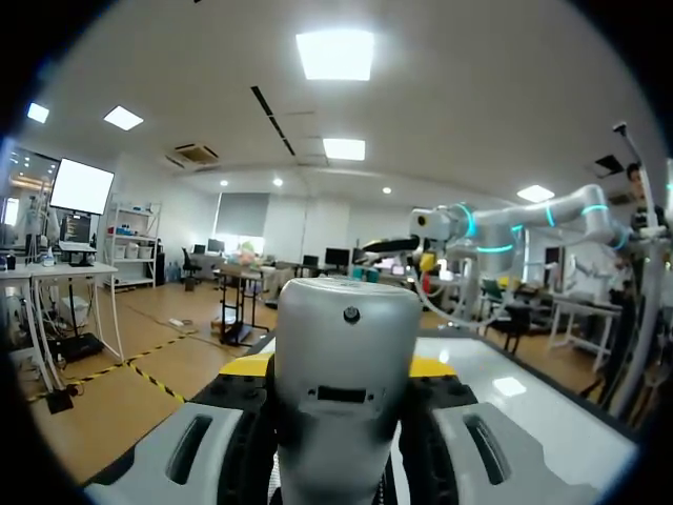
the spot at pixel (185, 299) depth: 3.2 m
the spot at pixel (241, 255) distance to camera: 2.0 m
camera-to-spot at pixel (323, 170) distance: 3.8 m
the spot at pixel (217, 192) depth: 5.0 m
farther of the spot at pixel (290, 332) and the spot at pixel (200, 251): the spot at pixel (200, 251)
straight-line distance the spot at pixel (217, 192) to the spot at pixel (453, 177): 5.5 m
